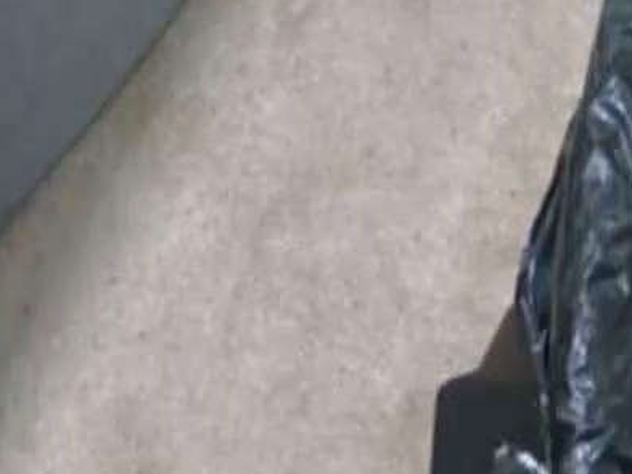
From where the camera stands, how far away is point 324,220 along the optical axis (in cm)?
54.8

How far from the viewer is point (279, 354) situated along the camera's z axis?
0.506 metres

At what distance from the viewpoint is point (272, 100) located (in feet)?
2.043

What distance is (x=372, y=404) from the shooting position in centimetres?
46.6

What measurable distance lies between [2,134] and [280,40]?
0.207 meters

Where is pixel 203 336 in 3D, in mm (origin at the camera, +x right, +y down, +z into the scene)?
(-71, 50, 534)

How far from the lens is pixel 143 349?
1.789ft

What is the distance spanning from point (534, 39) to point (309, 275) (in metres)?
0.209

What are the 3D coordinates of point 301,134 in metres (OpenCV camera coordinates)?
(-0.008, -0.055, 0.596)

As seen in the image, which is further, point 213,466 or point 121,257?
point 121,257

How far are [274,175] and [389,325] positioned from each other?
140 mm

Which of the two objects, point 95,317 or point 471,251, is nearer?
point 471,251

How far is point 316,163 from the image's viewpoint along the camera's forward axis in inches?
22.69

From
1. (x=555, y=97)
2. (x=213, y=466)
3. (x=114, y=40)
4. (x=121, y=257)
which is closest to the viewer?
(x=213, y=466)

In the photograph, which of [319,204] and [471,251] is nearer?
[471,251]

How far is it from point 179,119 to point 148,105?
0.034 metres

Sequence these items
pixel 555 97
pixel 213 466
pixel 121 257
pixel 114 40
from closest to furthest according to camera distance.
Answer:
1. pixel 213 466
2. pixel 555 97
3. pixel 121 257
4. pixel 114 40

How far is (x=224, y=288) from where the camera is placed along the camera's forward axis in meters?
0.548

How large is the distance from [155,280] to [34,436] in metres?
0.108

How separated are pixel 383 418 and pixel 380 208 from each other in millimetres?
123

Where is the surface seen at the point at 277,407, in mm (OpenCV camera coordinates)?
(-22, 78, 487)

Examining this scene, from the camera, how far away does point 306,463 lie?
0.461 metres

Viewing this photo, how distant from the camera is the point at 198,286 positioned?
0.555 metres
